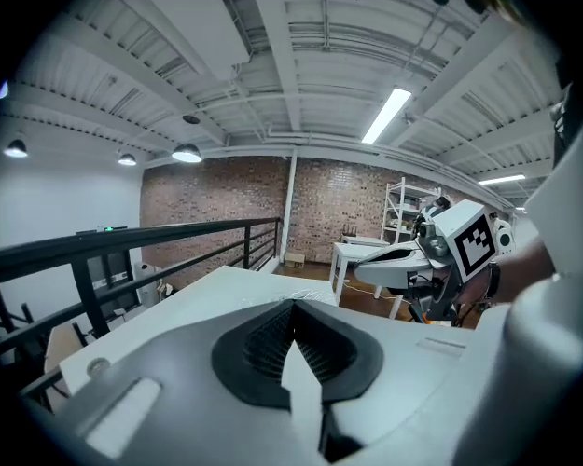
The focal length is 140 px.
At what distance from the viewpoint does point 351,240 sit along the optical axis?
2.42 metres

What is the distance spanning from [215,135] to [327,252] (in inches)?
143.60

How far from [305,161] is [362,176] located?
4.183 feet

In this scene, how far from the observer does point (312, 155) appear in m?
2.79

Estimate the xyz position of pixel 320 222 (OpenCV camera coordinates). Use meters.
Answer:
(0.618, -0.231, 2.973)

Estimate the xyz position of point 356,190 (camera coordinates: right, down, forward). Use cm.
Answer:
(138.9, -90.7, 277.8)

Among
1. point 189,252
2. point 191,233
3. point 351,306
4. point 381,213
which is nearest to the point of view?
point 191,233

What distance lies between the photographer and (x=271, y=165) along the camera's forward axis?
2.99 meters

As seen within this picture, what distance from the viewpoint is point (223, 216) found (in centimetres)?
328.5

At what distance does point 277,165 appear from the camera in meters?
2.98

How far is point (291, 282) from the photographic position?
2.151ft

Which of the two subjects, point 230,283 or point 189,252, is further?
point 189,252

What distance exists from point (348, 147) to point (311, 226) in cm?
191.9

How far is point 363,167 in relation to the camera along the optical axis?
2698mm

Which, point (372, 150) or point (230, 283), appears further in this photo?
point (372, 150)

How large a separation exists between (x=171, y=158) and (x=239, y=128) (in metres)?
2.58

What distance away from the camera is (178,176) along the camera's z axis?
11.046 ft
